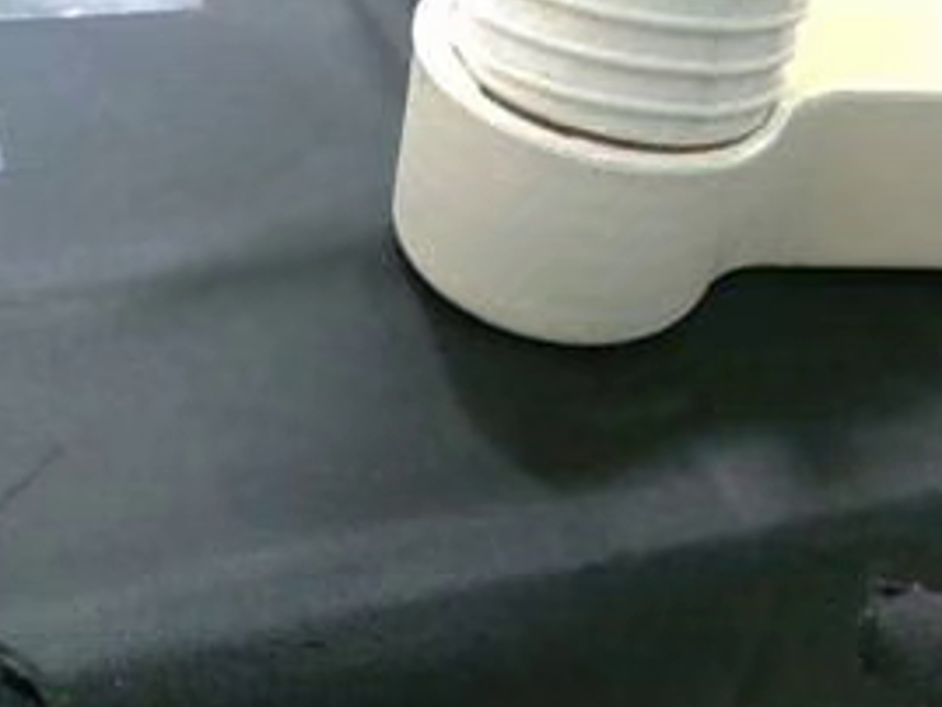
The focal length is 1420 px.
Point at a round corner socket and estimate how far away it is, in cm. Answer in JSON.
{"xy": [558, 236], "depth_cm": 21.9}
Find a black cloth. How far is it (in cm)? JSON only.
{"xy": [439, 624], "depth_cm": 20.2}
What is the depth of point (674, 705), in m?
0.229
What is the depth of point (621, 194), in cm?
21.2
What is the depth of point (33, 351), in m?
0.220
